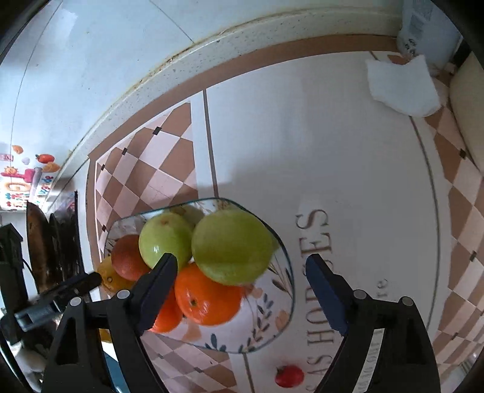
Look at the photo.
1. Starting at the brown fruit located at <128, 264> in the picture, which direction, left or right, leads horizontally to the green apple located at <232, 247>?
right
2. Which direction, left or right, would the green apple need to go to end up on the other side of the brown fruit located at <128, 264> as seen by the camera?
left
